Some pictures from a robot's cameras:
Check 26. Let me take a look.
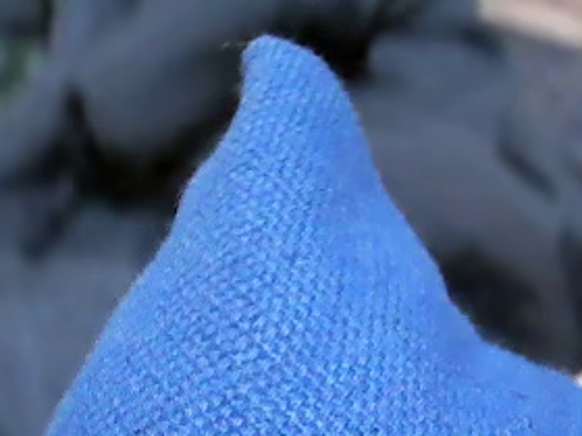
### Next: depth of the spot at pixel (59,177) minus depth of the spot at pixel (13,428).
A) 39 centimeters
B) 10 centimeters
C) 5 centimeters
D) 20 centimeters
D

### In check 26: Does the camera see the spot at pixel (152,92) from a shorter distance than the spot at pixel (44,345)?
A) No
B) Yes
A

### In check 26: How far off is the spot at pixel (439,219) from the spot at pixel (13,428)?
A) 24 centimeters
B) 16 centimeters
A

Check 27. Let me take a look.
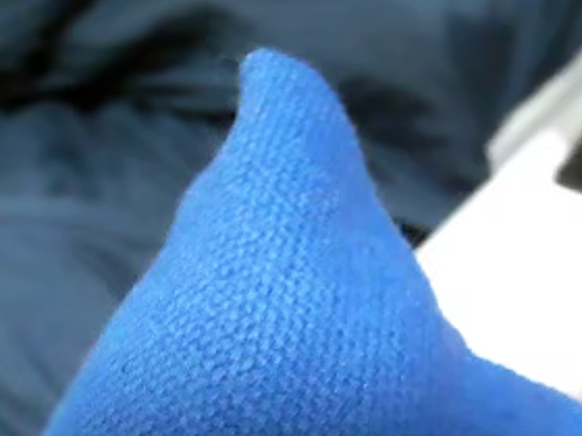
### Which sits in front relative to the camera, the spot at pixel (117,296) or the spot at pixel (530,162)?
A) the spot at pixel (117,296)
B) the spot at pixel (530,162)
B

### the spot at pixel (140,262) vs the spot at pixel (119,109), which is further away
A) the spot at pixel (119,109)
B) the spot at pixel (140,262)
A

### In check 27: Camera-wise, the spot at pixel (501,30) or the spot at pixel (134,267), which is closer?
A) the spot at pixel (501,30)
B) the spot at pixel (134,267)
B

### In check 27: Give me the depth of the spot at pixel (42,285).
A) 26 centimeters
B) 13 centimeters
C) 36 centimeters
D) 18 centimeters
C

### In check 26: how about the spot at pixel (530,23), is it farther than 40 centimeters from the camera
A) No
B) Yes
B

